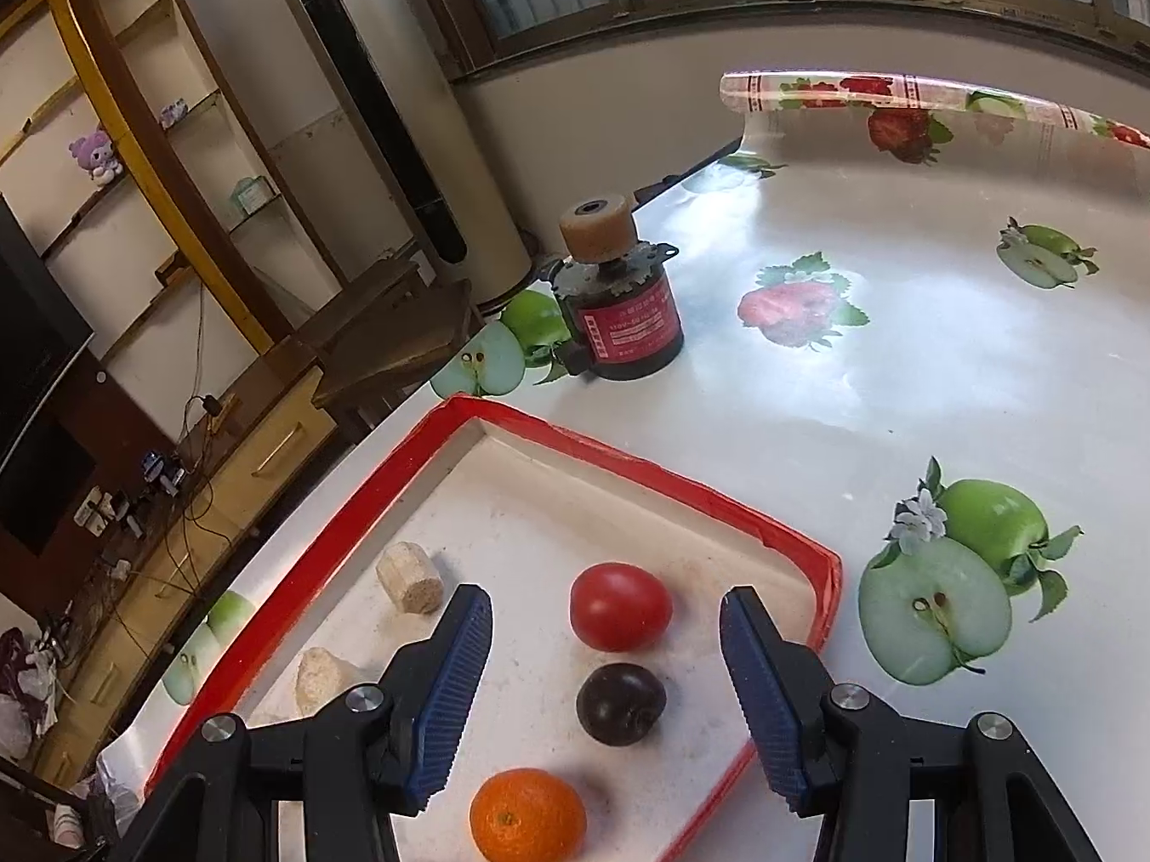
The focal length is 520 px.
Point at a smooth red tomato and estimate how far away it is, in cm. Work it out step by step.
Position in the image: (619, 603)
Endpoints: (570, 606), (671, 606)
Span in the image = 671 - 570 = 101 px
Actual span ~ 3.4 cm
Distance = focal length * actual span / span in the image = 520 * 3.4 / 101 = 17.5 cm
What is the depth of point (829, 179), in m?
0.35
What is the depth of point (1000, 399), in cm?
19.1
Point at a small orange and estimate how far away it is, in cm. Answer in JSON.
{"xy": [529, 819], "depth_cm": 12.5}
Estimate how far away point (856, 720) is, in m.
0.07
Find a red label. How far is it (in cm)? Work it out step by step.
Position in the image: (638, 327)
Endpoints: (590, 342), (673, 307)
Span in the image = sqrt((673 - 590)**2 + (342 - 307)**2) = 90 px
Actual span ~ 4.6 cm
Distance = focal length * actual span / span in the image = 520 * 4.6 / 90 = 26.6 cm
